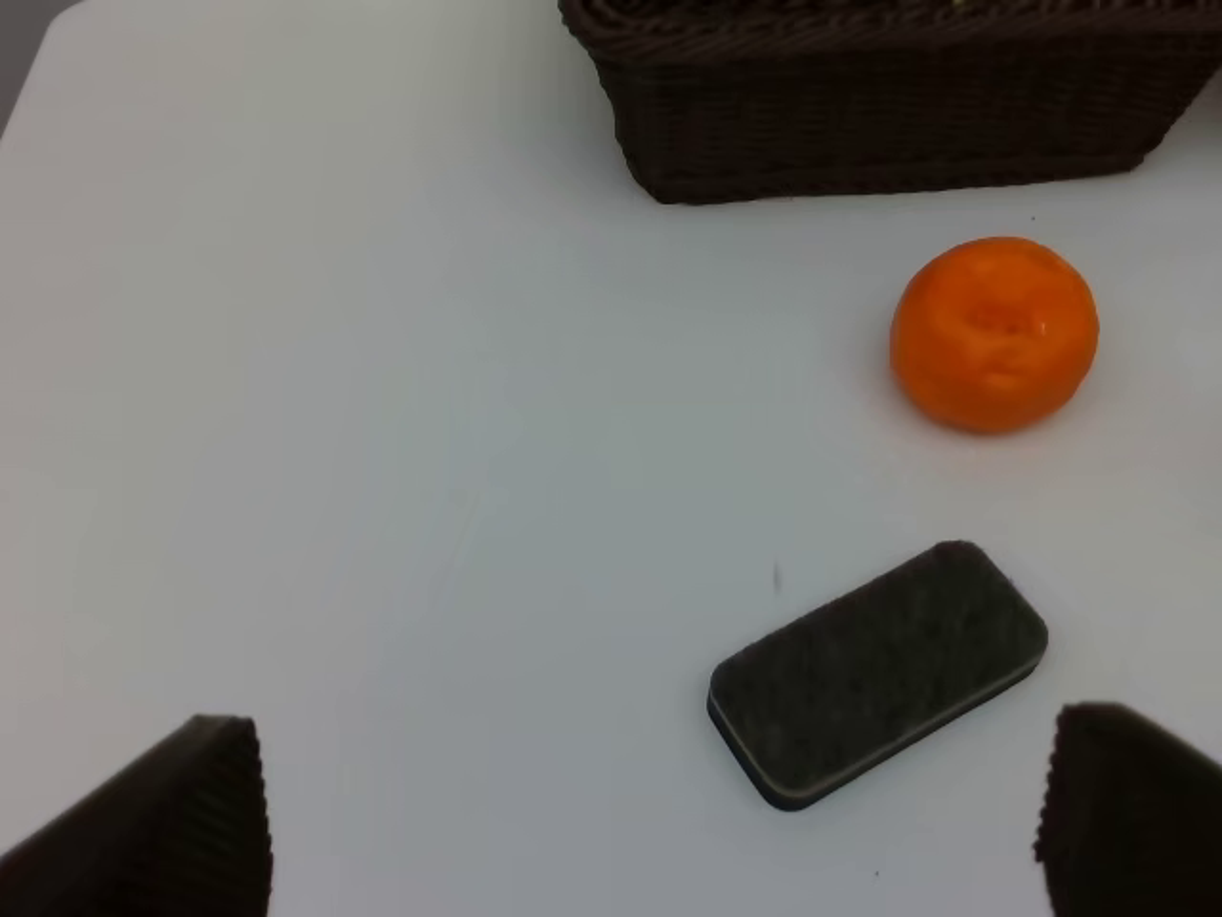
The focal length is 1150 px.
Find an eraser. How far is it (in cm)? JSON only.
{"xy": [879, 669], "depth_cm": 37.9}
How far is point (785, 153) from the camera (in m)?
0.50
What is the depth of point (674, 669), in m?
0.40
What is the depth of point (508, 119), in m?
0.56
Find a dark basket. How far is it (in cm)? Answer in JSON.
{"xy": [879, 115], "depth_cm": 48.0}
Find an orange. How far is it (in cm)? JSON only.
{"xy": [993, 335], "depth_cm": 42.0}
